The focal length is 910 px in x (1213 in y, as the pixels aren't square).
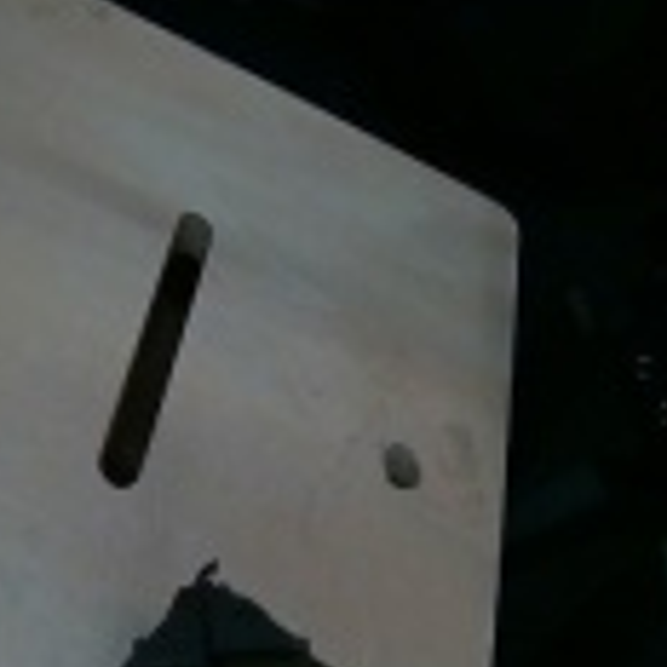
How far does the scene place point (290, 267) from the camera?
20.0cm

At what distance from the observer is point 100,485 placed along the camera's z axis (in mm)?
157

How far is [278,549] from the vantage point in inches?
6.45

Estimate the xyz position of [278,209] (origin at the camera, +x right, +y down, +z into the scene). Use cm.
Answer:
(-1.3, -2.0, 20.8)

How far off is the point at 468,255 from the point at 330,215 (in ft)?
0.112

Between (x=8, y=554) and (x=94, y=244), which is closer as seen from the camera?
(x=8, y=554)

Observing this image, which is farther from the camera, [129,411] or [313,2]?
[313,2]

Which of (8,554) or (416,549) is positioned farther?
(416,549)

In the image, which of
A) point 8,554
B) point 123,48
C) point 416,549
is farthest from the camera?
point 123,48

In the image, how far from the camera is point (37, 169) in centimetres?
18.9

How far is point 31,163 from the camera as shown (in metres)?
0.189

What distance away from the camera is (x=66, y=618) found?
14.2 cm

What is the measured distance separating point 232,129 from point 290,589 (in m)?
0.091

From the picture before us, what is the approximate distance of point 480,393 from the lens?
20.1 cm

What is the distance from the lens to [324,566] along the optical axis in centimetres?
16.5

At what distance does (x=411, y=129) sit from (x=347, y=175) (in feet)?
0.720

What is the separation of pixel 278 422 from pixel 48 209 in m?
0.058

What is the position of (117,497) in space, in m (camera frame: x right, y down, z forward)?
(-0.038, 0.022, 0.157)

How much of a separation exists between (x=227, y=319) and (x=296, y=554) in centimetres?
4.2

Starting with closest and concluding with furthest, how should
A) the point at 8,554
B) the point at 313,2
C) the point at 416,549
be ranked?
the point at 8,554 < the point at 416,549 < the point at 313,2

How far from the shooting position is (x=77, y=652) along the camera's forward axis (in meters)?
0.140

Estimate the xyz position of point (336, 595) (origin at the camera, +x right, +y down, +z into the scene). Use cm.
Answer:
(0.1, 3.6, 16.3)
